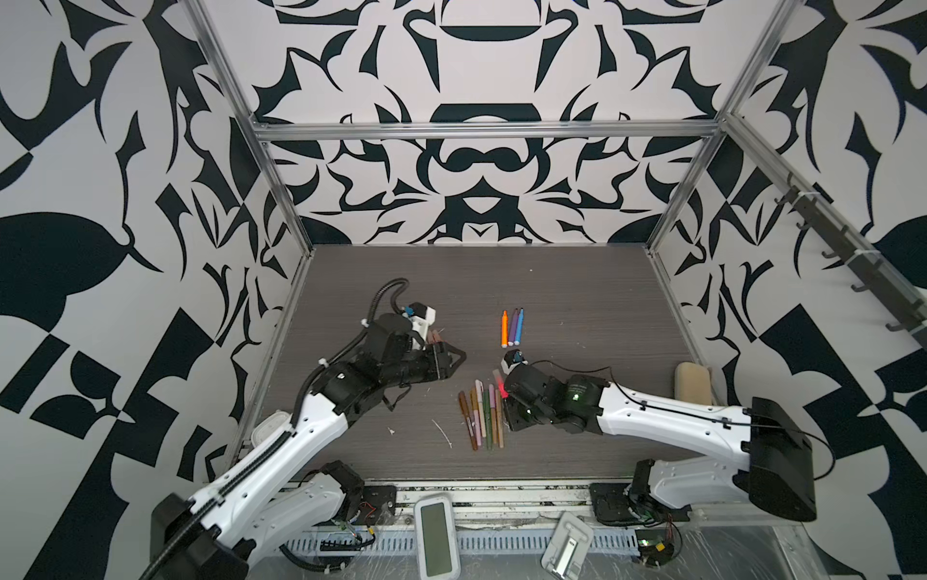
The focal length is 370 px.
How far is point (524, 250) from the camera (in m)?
1.261
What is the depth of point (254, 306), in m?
0.989
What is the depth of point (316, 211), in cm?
117.9
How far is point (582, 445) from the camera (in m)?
0.829
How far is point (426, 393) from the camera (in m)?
0.908
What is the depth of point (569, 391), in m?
0.579
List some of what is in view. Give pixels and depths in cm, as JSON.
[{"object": "purple highlighter pen", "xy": [512, 328], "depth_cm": 101.6}, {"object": "orange highlighter pen", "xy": [504, 315], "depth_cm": 104.6}, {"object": "blue highlighter pen", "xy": [520, 321], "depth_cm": 102.9}, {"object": "white tablet device", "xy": [437, 552], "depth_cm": 66.5}, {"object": "small white device", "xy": [566, 551], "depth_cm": 68.5}]
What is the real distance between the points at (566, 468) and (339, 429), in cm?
53.3
